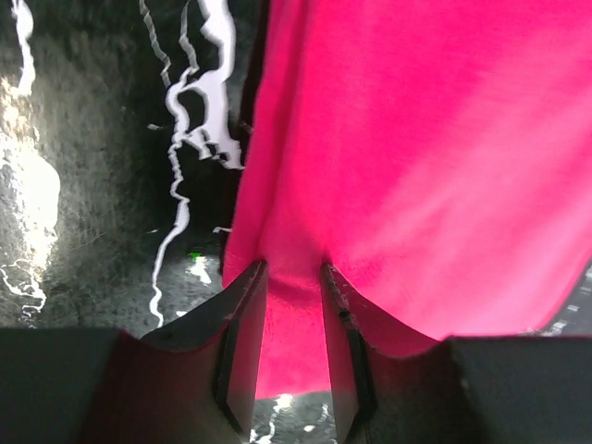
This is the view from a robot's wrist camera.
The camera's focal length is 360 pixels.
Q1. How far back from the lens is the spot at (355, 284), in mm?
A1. The distance from the camera to the spot at (355, 284) is 162 millimetres.

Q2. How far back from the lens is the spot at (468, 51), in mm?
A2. The distance from the camera to the spot at (468, 51) is 135 millimetres.

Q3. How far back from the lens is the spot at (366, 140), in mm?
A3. The distance from the camera to the spot at (366, 140) is 137 millimetres.

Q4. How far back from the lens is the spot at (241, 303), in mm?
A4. The distance from the camera to the spot at (241, 303) is 97 millimetres.

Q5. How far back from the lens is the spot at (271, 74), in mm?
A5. The distance from the camera to the spot at (271, 74) is 122 millimetres.

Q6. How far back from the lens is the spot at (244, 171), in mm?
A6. The distance from the camera to the spot at (244, 171) is 136 millimetres.

